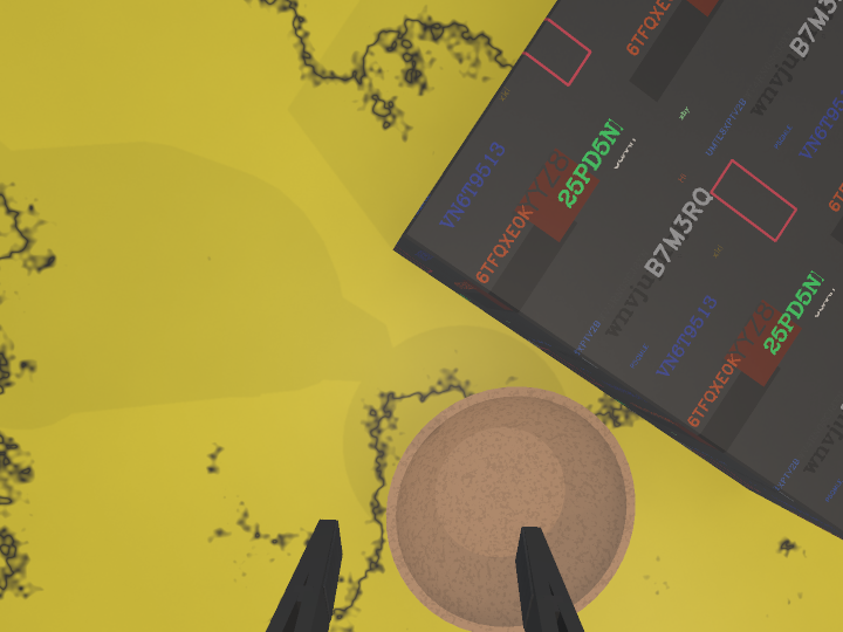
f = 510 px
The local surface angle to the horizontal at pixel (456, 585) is 48°.
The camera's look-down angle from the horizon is 83°.
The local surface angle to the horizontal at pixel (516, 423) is 40°.
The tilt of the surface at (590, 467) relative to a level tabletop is 46°.
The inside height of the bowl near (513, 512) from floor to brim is 0.6 inches.
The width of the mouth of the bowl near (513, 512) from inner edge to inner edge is 3.0 inches.
